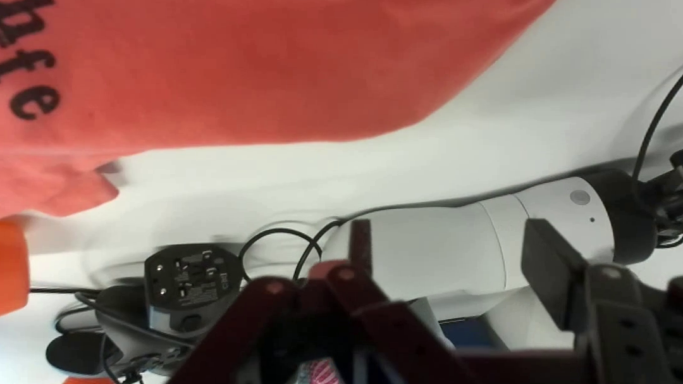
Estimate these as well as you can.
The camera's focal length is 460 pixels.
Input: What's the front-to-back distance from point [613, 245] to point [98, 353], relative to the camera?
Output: 3.4 in.
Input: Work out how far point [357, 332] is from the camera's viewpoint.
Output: 3.9 in.
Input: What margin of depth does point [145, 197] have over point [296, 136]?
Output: 3.4 in.
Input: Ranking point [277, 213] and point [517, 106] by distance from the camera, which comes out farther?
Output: Point [277, 213].
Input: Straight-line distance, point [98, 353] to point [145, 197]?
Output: 8.8 in.
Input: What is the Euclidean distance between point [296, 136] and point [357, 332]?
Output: 4.2 in.
